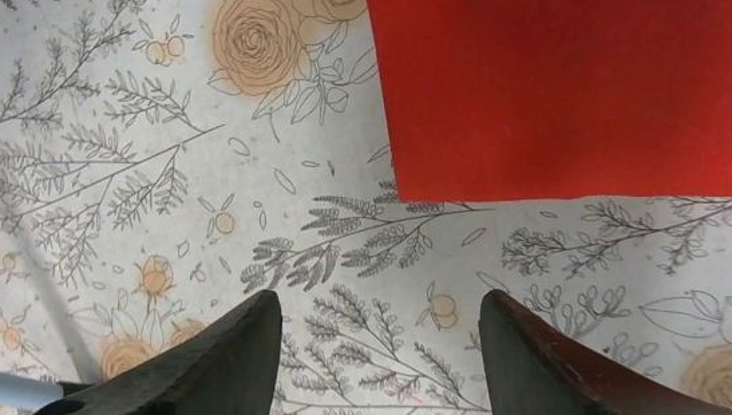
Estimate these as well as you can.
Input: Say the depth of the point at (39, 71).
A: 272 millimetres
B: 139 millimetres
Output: A
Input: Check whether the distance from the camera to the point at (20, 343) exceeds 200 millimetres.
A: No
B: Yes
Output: B
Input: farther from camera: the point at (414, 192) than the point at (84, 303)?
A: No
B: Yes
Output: A
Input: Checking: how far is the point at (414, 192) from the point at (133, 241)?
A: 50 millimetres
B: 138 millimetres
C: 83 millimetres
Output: B
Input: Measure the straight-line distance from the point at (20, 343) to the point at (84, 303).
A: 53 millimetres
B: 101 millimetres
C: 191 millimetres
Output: A
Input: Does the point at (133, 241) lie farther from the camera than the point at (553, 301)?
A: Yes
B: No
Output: A
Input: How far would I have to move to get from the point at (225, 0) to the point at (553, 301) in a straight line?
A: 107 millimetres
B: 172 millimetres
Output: B
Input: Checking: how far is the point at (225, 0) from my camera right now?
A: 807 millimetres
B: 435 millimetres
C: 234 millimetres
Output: C
